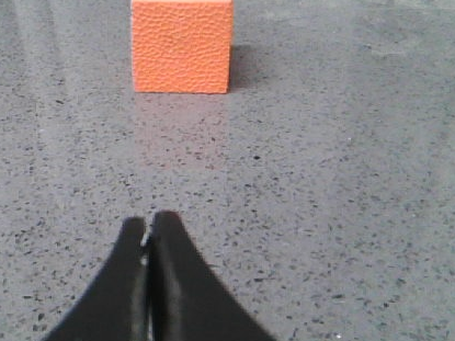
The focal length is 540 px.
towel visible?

No

Point to the orange cube, then give the depth in inches. Don't guess: give "n/a" if it isn't shown.

<182, 32>, 12.5 inches

